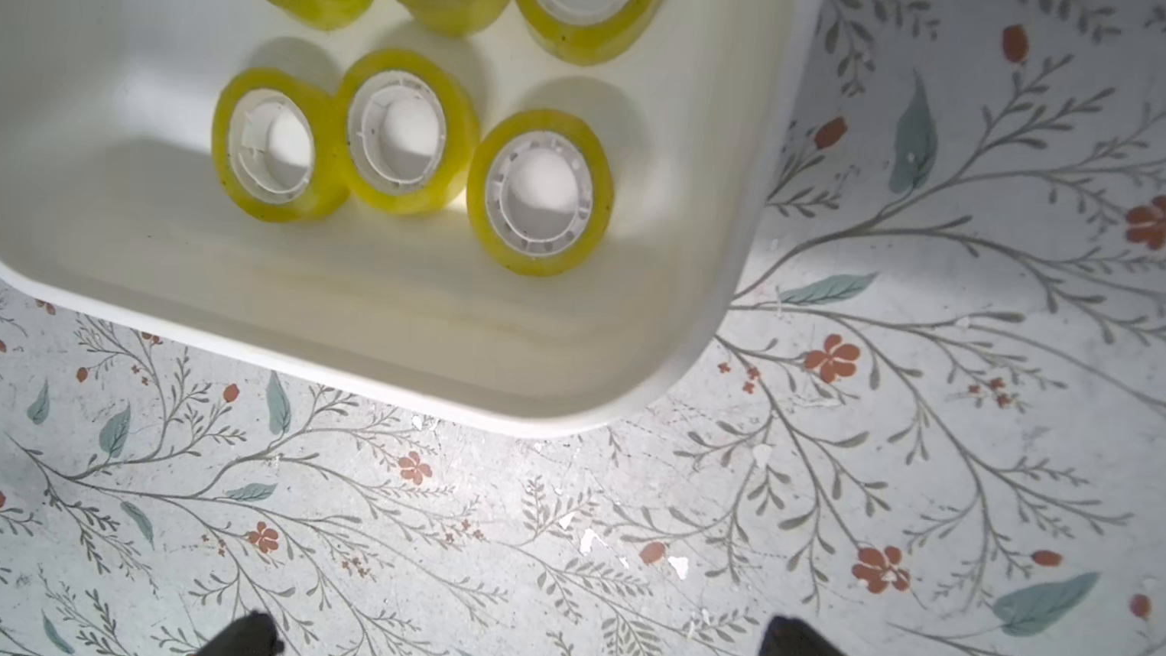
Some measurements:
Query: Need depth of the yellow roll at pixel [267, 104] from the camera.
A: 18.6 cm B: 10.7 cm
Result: A
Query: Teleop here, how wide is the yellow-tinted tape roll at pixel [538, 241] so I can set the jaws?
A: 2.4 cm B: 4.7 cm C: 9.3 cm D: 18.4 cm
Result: B
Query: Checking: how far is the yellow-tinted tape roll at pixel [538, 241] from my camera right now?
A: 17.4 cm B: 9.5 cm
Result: A
